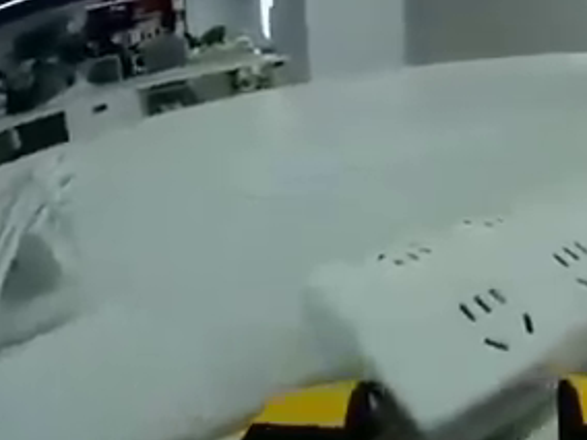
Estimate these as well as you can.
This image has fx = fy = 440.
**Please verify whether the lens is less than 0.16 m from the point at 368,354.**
yes

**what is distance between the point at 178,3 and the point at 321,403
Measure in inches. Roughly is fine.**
209 in

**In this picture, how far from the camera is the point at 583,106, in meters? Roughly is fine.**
0.45 m

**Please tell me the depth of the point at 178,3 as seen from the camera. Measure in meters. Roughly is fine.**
4.57 m

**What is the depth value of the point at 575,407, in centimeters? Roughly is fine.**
8 cm

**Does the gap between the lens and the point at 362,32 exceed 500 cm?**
no

